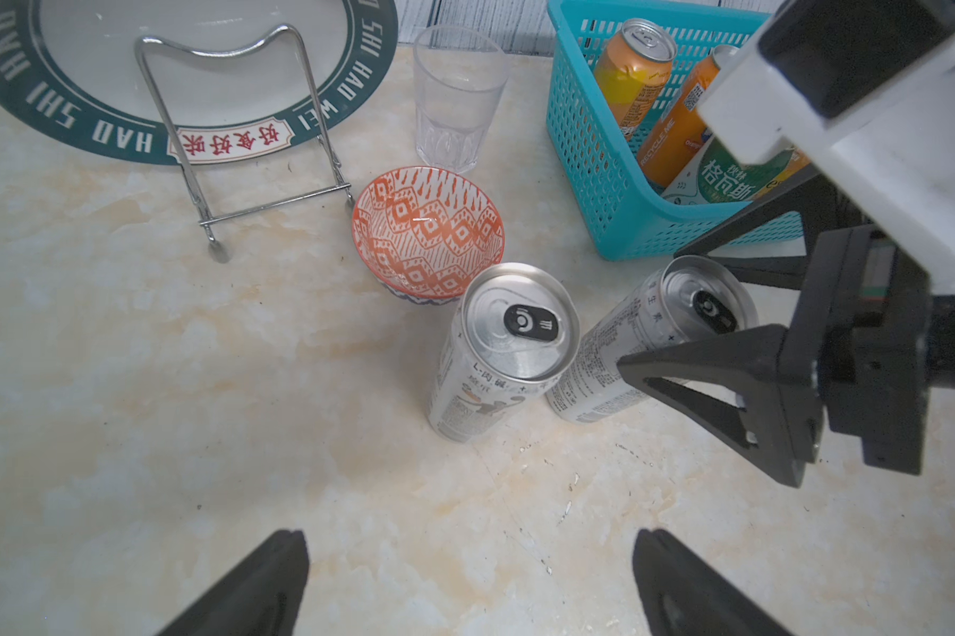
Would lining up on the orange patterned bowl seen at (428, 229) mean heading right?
no
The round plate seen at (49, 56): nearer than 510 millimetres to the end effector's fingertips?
yes
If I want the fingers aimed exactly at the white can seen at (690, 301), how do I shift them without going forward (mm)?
113 right, 23 up
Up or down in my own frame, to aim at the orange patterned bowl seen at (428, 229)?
up
